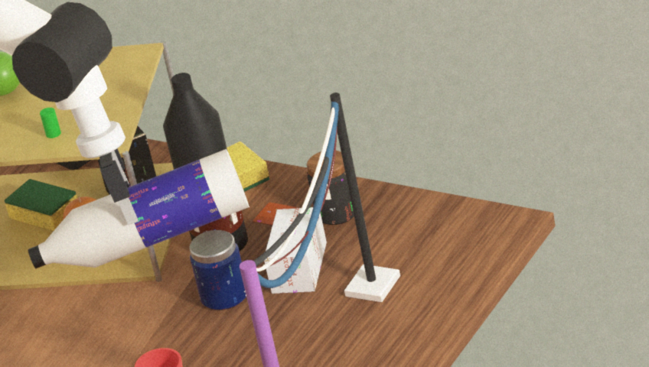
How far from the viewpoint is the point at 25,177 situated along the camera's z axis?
3.90m

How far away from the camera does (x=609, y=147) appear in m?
4.81

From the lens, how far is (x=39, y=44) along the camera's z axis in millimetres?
3074

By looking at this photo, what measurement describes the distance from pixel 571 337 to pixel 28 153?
4.146 ft

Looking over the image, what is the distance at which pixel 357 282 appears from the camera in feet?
11.41

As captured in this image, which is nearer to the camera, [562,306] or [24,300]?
[24,300]

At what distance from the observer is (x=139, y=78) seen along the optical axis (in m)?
3.64

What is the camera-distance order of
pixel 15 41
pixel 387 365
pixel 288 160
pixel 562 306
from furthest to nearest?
pixel 288 160, pixel 562 306, pixel 387 365, pixel 15 41

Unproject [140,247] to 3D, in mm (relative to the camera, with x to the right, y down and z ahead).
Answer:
(-258, 90, 3225)

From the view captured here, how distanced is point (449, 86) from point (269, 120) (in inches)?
16.03

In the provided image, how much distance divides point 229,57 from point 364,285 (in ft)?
6.52

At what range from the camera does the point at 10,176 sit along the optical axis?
390.5 cm

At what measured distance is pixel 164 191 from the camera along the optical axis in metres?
3.20

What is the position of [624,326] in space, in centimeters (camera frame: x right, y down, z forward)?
(56.1, 26.9, 431.4)

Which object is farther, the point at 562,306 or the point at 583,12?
the point at 583,12

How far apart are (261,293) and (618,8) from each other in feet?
7.60

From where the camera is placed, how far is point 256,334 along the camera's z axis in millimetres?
3181
